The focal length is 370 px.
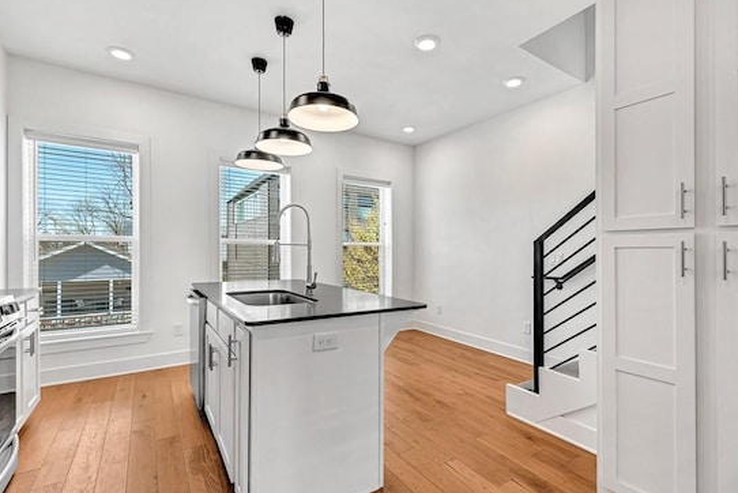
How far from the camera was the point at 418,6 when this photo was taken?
2.48m

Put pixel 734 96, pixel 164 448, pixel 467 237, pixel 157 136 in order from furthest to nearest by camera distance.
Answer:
pixel 467 237
pixel 157 136
pixel 164 448
pixel 734 96

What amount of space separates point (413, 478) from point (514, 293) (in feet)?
8.84

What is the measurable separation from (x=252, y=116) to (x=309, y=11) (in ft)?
6.70

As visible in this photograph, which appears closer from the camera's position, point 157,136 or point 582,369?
point 582,369

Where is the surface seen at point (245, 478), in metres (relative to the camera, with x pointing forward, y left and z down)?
(1.59, 0.53, 1.00)

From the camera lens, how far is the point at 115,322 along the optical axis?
370 cm

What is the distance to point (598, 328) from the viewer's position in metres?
1.77

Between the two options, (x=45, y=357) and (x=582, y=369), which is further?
(x=45, y=357)

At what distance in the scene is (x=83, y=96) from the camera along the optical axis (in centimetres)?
351

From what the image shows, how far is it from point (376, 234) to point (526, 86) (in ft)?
9.12

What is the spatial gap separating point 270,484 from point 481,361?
297 centimetres

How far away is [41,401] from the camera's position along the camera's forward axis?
303 cm

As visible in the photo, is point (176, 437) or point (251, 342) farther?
point (176, 437)

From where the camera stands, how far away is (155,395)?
3.12m

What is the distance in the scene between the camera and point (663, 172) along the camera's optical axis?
60.5 inches

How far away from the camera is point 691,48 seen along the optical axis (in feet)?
4.78

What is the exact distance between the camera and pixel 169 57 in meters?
3.23

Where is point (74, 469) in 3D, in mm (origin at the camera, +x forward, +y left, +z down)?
(2089, 1641, 1245)

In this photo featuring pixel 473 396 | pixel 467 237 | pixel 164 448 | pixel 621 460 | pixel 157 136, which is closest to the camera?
pixel 621 460

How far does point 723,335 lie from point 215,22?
342 cm

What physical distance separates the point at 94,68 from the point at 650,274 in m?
4.49

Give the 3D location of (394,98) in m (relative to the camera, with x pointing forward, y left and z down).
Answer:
(4.01, -0.28, -1.59)
